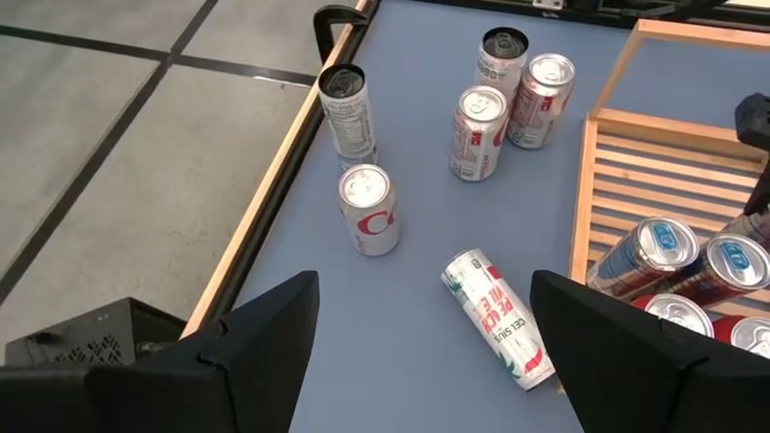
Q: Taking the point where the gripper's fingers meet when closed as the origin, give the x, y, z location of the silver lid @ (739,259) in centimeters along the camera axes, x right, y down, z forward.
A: (30.2, 1.6, 23.3)
